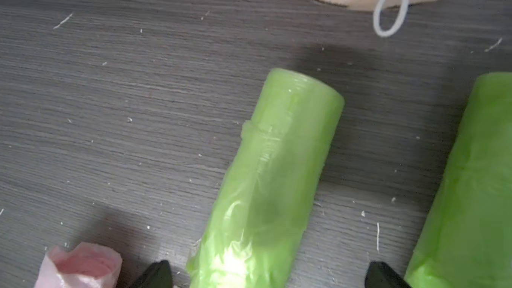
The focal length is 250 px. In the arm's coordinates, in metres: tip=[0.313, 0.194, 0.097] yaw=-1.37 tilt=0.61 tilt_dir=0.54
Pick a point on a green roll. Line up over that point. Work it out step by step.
Green roll: at (239, 266)
Going straight down, the gripper lands at: (292, 239)
Error right in the picture: about -0.027 m
Error up in the picture: about -0.012 m
Picture right, in the arm's axes = (cos(yaw), sin(yaw)) = (cos(-1.37), sin(-1.37)) = (0.199, -0.980)
Picture up, in the arm's axes = (-sin(yaw), cos(yaw)) = (0.980, 0.199)
Move = error right * picture right + error up * picture up = -0.027 * (0.199, -0.980) + (-0.012) * (0.980, 0.199) = (-0.017, 0.024) m
New position = tip + move = (0.313, 0.194) + (-0.017, 0.024) = (0.296, 0.218) m
Length of the move = sqrt((-0.017)^2 + 0.024^2) = 0.029 m
Lined up to begin with (within 0.02 m)? 0.029 >= 0.02, so no
